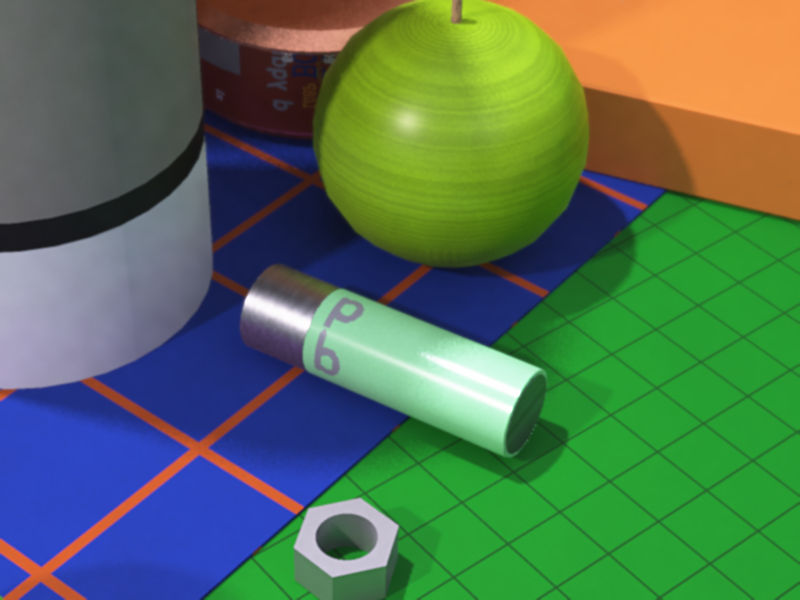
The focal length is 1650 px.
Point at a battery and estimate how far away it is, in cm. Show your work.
Location: (394, 359)
Endpoints: (247, 295), (537, 419)
Apparent size = √((537 - 247)² + (419 - 295)²) = 315 px
Physical size ≈ 7.2 cm
Depth = focal length × physical size / apparent size = 1650 × 7.2 / 315 = 37.7 cm
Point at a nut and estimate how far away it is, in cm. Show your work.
Location: (346, 532)
Endpoints: (294, 549), (397, 549)
Apparent size = 397 - 294 = 103 px
Physical size ≈ 2.1 cm
Depth = focal length × physical size / apparent size = 1650 × 2.1 / 103 = 33.6 cm
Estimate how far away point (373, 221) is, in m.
0.394
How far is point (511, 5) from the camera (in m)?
0.467
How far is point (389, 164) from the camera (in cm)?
38.2
